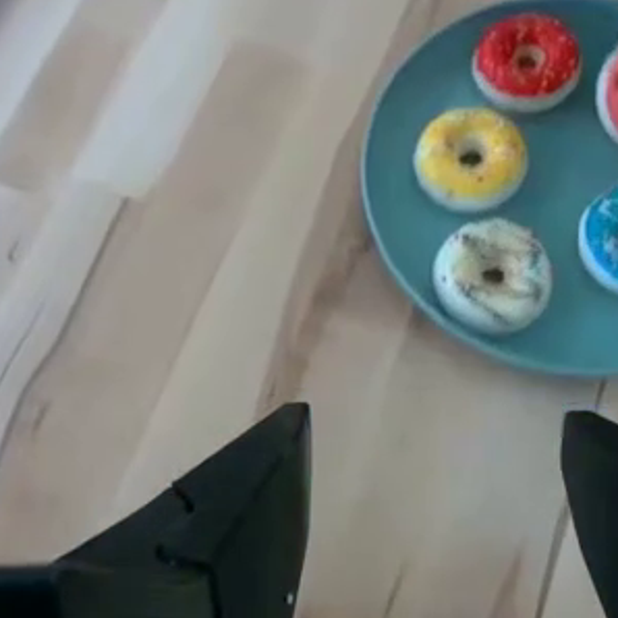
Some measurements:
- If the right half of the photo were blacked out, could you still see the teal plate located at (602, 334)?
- no
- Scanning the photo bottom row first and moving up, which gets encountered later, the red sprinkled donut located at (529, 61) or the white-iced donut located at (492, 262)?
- the red sprinkled donut
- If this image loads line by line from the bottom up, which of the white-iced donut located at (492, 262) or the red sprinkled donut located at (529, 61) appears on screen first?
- the white-iced donut
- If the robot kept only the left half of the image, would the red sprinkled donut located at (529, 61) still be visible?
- no
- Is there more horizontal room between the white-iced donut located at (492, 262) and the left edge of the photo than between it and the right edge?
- yes
